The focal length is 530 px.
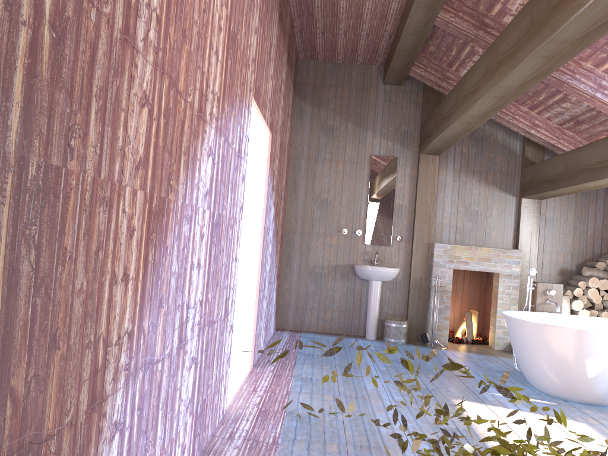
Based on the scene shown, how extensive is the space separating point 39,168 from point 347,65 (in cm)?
650

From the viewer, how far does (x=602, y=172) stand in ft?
16.2

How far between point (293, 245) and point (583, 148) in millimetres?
3599

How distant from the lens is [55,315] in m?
1.17

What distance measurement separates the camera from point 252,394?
157 inches

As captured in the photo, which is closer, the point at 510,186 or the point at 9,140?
the point at 9,140

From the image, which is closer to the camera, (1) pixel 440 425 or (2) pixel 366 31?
(1) pixel 440 425

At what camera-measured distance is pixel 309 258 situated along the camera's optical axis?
7043 mm

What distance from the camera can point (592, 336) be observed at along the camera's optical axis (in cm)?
425

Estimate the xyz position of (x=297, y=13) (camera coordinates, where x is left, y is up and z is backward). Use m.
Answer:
(0.07, 2.32, -5.68)

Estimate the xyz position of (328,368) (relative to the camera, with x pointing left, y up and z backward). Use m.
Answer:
(-0.23, -1.33, -4.99)

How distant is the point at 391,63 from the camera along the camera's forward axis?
246 inches

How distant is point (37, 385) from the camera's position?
43.8 inches

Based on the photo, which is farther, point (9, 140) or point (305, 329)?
point (305, 329)

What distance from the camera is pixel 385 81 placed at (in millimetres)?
6949

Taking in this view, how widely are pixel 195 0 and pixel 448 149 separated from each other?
18.0ft

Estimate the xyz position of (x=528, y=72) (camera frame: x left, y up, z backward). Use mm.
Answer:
(-1545, 1071, -3619)

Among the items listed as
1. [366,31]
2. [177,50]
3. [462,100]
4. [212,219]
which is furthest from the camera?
[366,31]

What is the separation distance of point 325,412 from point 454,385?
1.60 meters

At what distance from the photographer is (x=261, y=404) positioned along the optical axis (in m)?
3.75

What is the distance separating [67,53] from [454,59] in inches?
223

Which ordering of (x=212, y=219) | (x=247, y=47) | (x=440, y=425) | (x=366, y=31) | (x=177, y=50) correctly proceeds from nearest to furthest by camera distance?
(x=177, y=50), (x=212, y=219), (x=247, y=47), (x=440, y=425), (x=366, y=31)

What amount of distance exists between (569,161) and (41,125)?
18.7ft
